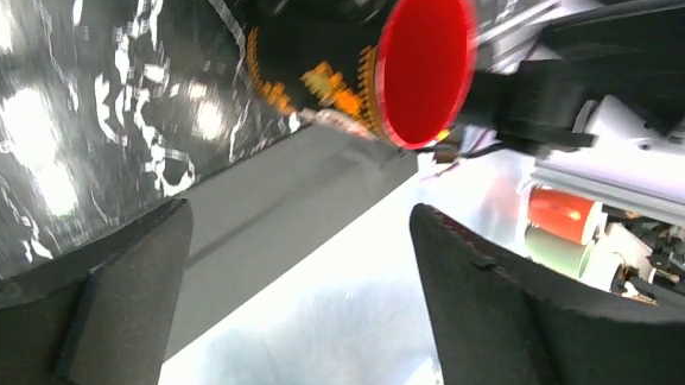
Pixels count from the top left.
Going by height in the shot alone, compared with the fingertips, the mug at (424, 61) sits higher.
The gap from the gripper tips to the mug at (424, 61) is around 0.211 metres.
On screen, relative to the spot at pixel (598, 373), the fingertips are higher.
